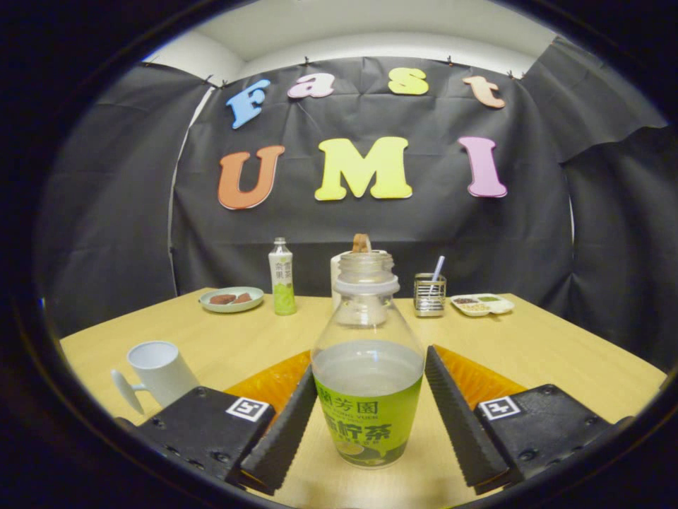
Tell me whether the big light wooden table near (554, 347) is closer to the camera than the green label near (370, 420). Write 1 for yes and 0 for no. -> 0
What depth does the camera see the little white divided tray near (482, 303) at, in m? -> 0.490
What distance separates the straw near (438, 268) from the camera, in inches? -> 22.1
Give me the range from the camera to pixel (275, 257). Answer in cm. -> 54.4
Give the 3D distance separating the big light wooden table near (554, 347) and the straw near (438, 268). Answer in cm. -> 38.4
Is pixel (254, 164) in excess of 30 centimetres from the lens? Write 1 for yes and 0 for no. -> 1
